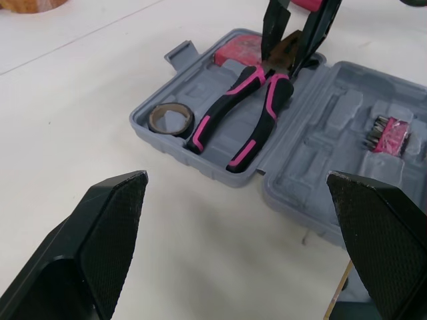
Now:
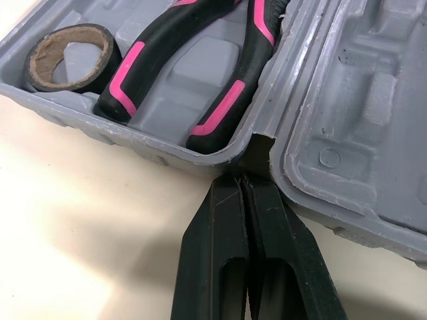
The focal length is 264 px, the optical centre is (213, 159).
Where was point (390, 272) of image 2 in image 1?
[219, 193]
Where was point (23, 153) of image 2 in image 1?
[91, 118]
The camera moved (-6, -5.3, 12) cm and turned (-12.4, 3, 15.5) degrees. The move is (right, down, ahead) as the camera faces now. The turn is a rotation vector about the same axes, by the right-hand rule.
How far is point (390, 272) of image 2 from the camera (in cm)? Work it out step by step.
Match in image 1: (219, 193)
Lens distortion: small
Corrected for the turn = (219, 193) rotated by (12.4, -3, -15.5) degrees = (206, 135)
Parallax in x = 206 - 390 = -184 px
Pixels from centre = 206 - 213 = -7 px
Depth = (focal length * move right - pixels from centre * move ahead) / parallax = (264 * (-6) - (-7) * 12) / (-184) = (-1584 - (-84)) / (-184) = -1500 / (-184) = 8.2 cm
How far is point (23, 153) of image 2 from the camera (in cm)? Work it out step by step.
Match in image 1: (91, 118)
Lens distortion: small
Corrected for the turn = (91, 118) rotated by (12.4, -3, -15.5) degrees = (53, 95)
Parallax in y = 95 - 153 = -58 px
Pixels from centre = 95 - 159 = -64 px
Depth = (focal length * move down - pixels from centre * move ahead) / parallax = (264 * (-5.3) - (-64) * 12) / (-58) = (-1399.2 - (-768)) / (-58) = -631.2 / (-58) = 10.9 cm
